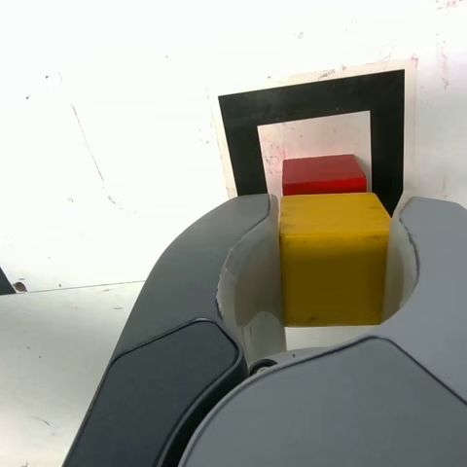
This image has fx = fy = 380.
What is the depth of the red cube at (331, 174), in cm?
18.3
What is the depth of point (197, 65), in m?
0.194
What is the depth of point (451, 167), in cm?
21.7
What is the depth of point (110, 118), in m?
0.207
